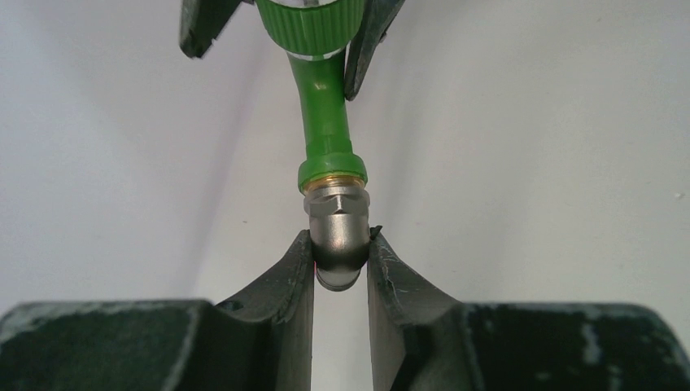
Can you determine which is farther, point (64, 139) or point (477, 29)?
point (64, 139)

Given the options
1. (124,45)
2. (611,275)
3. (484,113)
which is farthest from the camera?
(124,45)

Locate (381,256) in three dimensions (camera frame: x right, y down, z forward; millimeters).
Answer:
(11, 19, 112)

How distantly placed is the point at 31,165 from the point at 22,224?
0.288ft

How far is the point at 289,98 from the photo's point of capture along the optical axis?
59.6 cm

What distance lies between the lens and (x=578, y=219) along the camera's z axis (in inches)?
10.07

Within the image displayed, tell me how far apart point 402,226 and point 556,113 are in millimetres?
171

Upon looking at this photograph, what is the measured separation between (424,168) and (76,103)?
0.542 metres

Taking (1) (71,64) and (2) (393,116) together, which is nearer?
(2) (393,116)

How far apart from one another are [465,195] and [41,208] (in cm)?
60.7

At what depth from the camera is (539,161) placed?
0.936 feet

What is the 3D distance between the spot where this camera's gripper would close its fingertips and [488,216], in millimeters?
199

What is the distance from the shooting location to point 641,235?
229 mm

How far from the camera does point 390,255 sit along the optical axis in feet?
0.374

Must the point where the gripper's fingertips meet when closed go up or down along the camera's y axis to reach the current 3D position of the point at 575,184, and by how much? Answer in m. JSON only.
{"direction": "up", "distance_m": 0.027}

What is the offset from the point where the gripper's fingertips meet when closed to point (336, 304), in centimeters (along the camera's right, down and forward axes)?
(-1.1, 10.6, 25.4)

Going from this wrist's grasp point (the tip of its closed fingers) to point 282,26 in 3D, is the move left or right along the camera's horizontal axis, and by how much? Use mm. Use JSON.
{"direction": "left", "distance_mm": 20}

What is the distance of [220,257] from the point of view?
0.637m

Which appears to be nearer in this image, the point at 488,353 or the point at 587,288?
the point at 488,353

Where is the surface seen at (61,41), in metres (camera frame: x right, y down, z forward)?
(-0.426, -0.232, 0.516)

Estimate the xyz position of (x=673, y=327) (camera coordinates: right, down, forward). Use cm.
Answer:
(19.6, 7.8, 20.8)

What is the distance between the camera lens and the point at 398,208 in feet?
1.230

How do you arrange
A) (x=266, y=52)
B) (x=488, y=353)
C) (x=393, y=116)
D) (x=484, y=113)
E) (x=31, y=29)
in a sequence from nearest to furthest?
(x=488, y=353), (x=484, y=113), (x=393, y=116), (x=31, y=29), (x=266, y=52)

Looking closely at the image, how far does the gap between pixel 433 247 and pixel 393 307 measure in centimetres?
27.2

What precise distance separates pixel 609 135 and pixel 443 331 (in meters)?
0.285

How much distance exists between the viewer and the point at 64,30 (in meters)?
0.518

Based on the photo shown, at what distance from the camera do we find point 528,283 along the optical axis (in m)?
0.269
